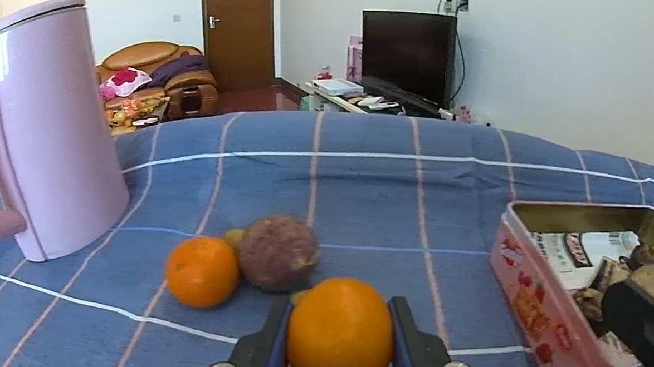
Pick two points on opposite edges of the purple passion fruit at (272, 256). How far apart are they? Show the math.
Real span ≈ 5.1 cm
Edges: (240, 271), (317, 237)
Span in the image = √((317 - 240)² + (271 - 237)²) = 84 px
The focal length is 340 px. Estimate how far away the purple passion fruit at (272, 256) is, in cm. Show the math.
Distance from the camera = focal length · real span / span in the image = 340 · 5.1 / 84 = 20.6 cm
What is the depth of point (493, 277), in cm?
22.8
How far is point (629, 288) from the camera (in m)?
0.08
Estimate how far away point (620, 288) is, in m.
0.08
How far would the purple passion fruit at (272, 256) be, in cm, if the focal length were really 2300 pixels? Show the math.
Distance from the camera = focal length · real span / span in the image = 2300 · 5.1 / 84 = 139.6 cm
